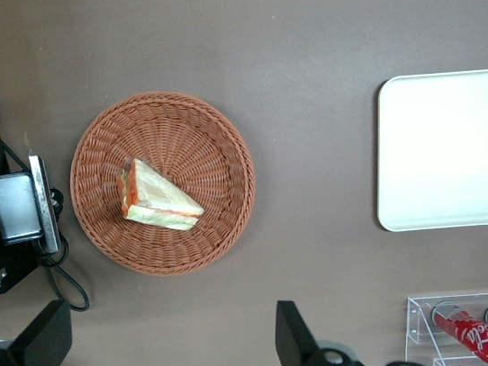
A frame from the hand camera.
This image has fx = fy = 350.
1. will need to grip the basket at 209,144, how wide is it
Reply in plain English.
My estimate is 29.1 centimetres.
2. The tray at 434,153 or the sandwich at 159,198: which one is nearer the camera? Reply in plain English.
The closer one is the sandwich.
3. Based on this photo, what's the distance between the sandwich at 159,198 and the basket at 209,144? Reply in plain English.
Roughly 13.5 centimetres.
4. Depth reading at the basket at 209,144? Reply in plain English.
Approximately 58.0 centimetres.
